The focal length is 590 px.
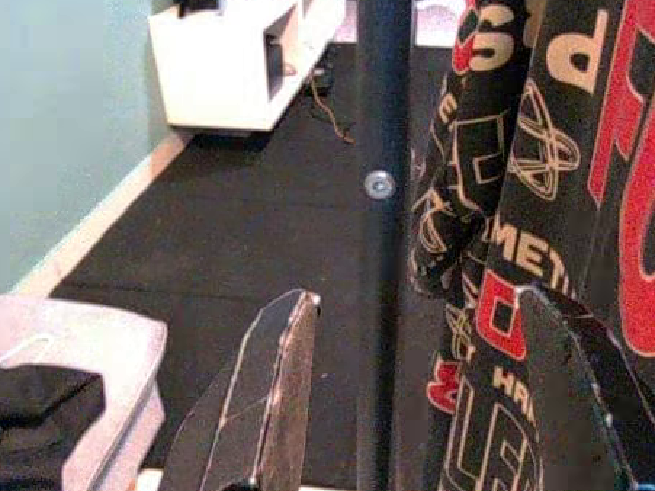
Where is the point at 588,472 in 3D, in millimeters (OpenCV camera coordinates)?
(33, 29, 72)

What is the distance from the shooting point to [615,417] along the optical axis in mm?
70

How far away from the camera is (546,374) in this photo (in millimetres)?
92

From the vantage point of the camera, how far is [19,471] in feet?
2.061

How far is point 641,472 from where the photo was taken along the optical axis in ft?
0.207

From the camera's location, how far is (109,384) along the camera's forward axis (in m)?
0.763

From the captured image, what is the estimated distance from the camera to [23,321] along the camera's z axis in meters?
0.846

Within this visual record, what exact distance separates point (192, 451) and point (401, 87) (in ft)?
0.526

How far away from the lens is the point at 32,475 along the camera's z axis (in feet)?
2.063

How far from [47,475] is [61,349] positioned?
208 millimetres

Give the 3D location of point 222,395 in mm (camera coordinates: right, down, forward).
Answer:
(-14, 20, 80)

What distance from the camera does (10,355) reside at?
0.799 meters

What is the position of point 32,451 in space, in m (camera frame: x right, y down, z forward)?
(-0.309, 0.216, 0.656)

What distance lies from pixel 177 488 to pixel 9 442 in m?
0.689

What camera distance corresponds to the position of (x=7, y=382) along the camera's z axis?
2.285 ft
